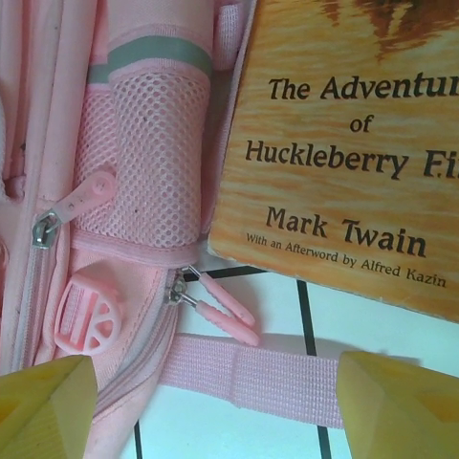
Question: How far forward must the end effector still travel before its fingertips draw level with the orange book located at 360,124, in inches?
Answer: roughly 2.4 in

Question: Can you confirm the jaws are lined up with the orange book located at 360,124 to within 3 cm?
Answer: no

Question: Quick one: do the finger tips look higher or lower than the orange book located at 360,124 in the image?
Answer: lower

